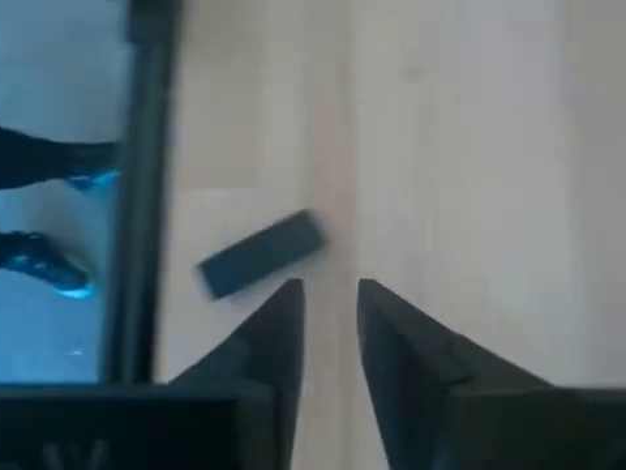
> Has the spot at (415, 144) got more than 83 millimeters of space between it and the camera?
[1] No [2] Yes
2
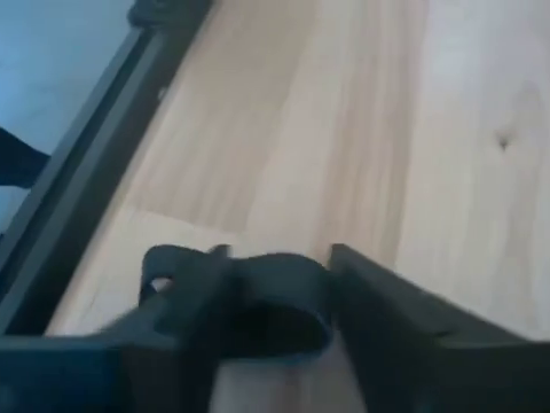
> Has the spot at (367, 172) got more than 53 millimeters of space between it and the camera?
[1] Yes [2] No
1
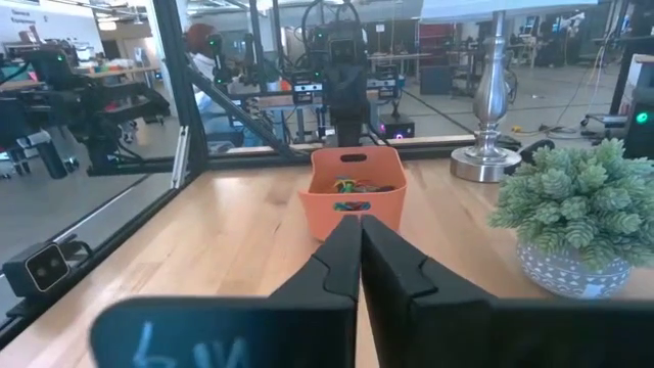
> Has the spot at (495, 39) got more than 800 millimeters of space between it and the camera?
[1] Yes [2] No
2
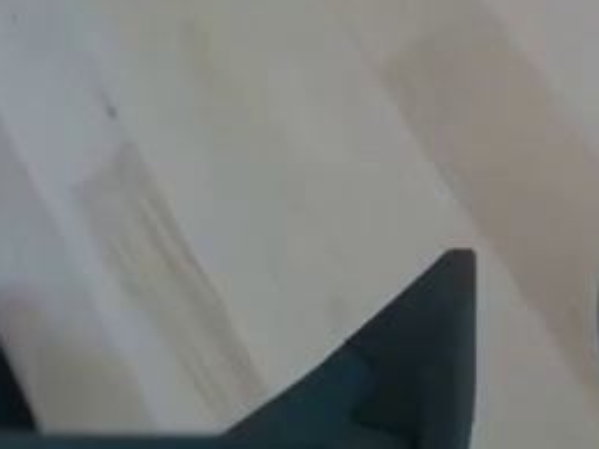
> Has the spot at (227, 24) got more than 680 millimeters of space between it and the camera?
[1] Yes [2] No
2
